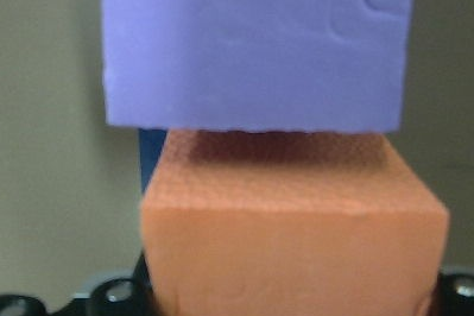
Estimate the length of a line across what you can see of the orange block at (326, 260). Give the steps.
Real span: about 5.3 cm
Edge pixels: (146, 260), (440, 260)
Apparent span = 440 - 146 = 294 px
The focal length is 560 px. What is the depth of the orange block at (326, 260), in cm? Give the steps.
Depth = focal length * real span / apparent span = 560 * 5.3 / 294 = 10.1 cm
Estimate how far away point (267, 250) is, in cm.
10.1
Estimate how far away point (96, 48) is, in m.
0.17
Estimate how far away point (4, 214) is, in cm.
18.1
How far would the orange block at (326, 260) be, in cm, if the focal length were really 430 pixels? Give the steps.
Depth = focal length * real span / apparent span = 430 * 5.3 / 294 = 7.8 cm
